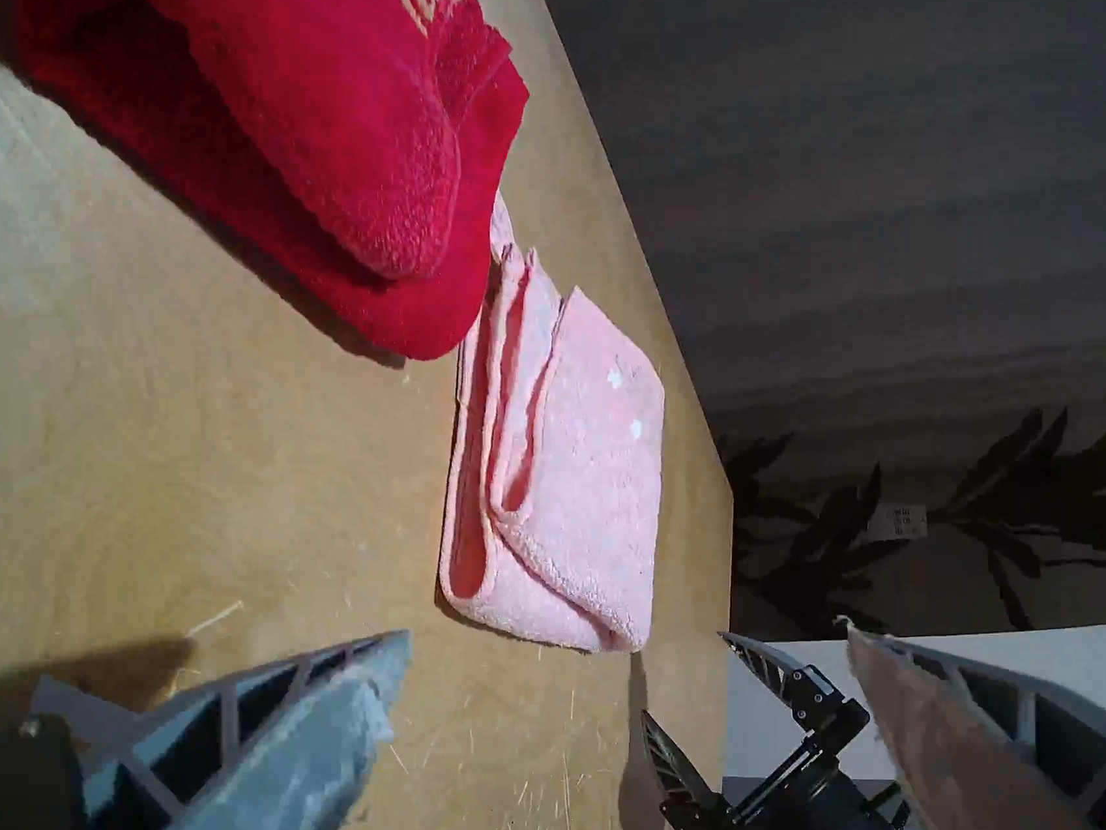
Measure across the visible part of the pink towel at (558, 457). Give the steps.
Real size: about 20.1 cm
Edge pixels: (539, 641), (577, 289)
Size in the image = sqrt((577 - 539)^2 + (641 - 289)^2) = 354 px
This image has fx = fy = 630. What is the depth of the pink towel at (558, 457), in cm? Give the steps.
Depth = focal length * real size / size in the image = 630 * 20.1 / 354 = 35.8 cm
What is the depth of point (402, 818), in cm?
22.4
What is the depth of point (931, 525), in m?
1.347
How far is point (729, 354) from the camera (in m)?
1.366
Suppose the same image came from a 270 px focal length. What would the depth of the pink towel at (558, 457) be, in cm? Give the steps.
Depth = focal length * real size / size in the image = 270 * 20.1 / 354 = 15.3 cm
